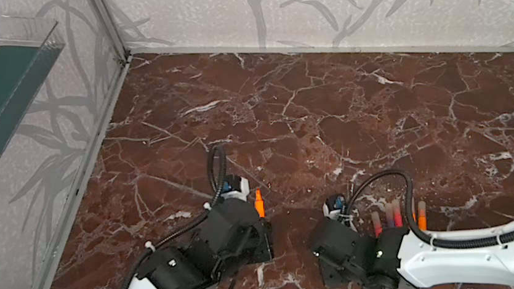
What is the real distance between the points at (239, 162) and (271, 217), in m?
0.151
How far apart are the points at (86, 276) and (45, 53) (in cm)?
42.9
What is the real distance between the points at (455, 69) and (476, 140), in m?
0.223
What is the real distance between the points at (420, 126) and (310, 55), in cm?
36.0
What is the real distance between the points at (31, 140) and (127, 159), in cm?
19.4
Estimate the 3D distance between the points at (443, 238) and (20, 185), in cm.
78.9
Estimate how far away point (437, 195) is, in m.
0.969
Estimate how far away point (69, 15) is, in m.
1.044
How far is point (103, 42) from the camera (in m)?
1.193
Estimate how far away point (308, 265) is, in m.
0.872
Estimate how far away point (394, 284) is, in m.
0.616
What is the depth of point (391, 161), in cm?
102.0
